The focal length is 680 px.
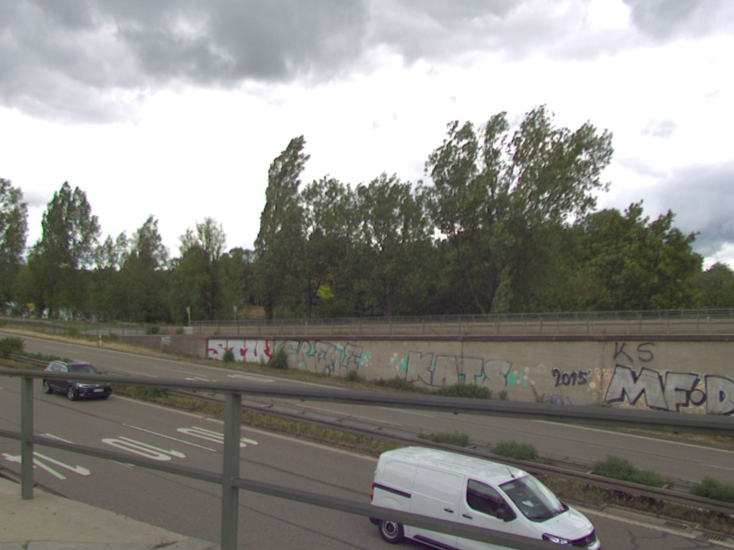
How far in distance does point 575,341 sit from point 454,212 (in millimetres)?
19543

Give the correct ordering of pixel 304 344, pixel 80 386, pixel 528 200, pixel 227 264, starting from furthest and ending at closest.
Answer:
pixel 227 264, pixel 528 200, pixel 304 344, pixel 80 386

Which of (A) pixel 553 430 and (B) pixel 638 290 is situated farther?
(B) pixel 638 290

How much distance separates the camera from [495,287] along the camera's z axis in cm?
5596

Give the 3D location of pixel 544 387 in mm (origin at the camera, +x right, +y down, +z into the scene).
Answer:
(9207, 5714, 35455)

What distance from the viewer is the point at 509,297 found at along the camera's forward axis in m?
49.0

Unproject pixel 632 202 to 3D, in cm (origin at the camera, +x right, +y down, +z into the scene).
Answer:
(1682, -439, 4405)

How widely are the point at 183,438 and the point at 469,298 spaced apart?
37961mm

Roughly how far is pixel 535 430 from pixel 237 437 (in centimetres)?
1323

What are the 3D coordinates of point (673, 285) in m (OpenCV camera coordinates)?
(18.46, 0.64, 41.77)

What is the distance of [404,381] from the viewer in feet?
134

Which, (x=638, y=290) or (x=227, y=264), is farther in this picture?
(x=227, y=264)

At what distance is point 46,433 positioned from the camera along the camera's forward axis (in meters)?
24.0

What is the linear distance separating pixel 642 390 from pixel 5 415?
93.5ft

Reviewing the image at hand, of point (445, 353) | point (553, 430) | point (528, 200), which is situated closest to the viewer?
point (553, 430)

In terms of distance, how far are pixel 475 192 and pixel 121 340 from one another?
35.5 metres

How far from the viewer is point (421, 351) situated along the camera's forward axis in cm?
4055

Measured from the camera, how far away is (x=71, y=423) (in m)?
25.9

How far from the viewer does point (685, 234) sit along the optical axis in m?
42.2

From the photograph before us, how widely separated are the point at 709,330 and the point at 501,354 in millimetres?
10965

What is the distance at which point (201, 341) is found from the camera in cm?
5446

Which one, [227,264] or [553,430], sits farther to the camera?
[227,264]

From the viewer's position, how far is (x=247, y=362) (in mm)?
50823
